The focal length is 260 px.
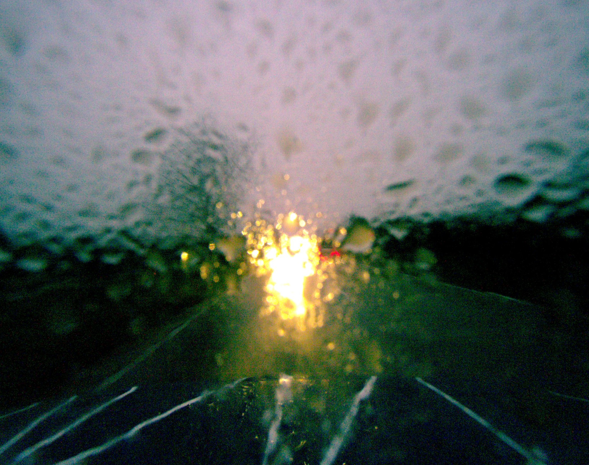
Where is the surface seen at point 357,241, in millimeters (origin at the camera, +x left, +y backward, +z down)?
(-9542, -39511, 1525)

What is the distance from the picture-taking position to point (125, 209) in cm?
1164

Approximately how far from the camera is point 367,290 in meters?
9.18

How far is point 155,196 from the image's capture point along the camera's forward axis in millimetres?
15045

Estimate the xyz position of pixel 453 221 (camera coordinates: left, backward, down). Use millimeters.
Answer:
(-10869, -17843, -667)

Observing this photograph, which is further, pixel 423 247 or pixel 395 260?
pixel 395 260

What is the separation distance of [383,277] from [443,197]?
1121 cm

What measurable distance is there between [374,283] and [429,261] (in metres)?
8.68

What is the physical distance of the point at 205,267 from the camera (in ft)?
63.7

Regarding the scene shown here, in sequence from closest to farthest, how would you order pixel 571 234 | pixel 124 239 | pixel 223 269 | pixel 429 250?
pixel 571 234 → pixel 124 239 → pixel 429 250 → pixel 223 269

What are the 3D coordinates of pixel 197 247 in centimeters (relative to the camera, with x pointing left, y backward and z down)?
(728, -1888, 117)

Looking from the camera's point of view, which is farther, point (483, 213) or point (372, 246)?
point (372, 246)

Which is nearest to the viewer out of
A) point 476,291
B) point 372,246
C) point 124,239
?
point 476,291

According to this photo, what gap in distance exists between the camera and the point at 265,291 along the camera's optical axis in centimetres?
949

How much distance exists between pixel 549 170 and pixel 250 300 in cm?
1554

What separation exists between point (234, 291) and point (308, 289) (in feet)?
9.28

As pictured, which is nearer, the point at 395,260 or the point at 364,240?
the point at 395,260

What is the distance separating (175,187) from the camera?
12449 millimetres

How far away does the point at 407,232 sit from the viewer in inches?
897

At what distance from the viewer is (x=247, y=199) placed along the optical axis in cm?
3097

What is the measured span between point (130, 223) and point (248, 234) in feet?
131

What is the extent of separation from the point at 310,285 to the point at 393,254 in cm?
1532

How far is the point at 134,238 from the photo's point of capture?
12545mm
